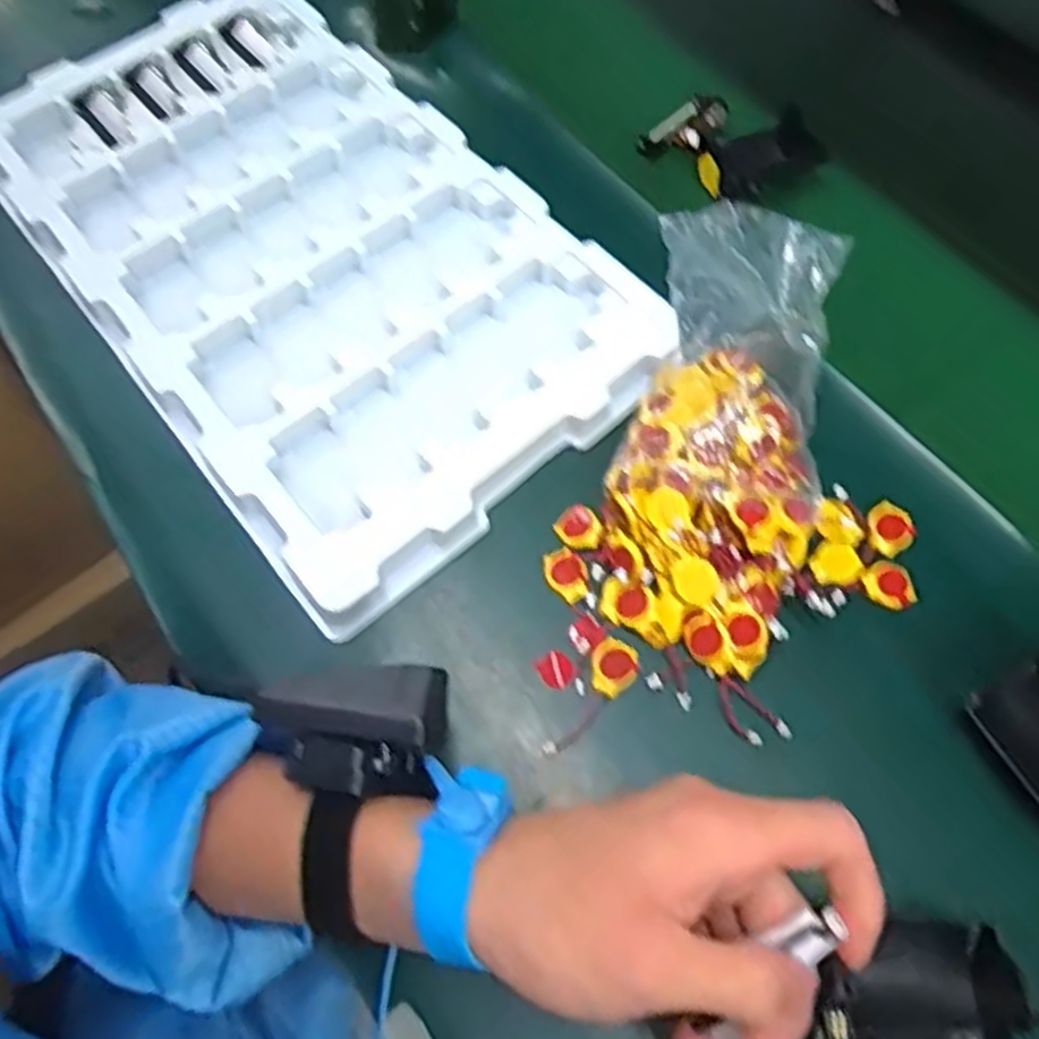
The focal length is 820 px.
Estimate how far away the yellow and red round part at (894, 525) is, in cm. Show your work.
Opposite edges: (889, 501), (889, 558)
Real span ≈ 2.8 cm
Span in the image = 558 - 501 = 57 px
Depth = focal length * real span / span in the image = 820 * 2.8 / 57 = 40.3 cm
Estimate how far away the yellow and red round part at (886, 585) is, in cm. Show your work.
Opposite edges: (862, 586), (914, 586)
Real span ≈ 2.5 cm
Span in the image = 914 - 862 = 52 px
Depth = focal length * real span / span in the image = 820 * 2.5 / 52 = 39.4 cm
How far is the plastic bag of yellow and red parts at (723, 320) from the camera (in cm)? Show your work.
Opposite edges: (795, 219), (701, 666)
Real span ≈ 22.4 cm
Span in the image = sqrt((795 - 701)^2 + (666 - 219)^2) = 457 px
Depth = focal length * real span / span in the image = 820 * 22.4 / 457 = 40.2 cm
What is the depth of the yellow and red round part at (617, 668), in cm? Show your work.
Opposite edges: (610, 636), (610, 699)
Real span ≈ 2.9 cm
Span in the image = 699 - 636 = 63 px
Depth = focal length * real span / span in the image = 820 * 2.9 / 63 = 37.7 cm
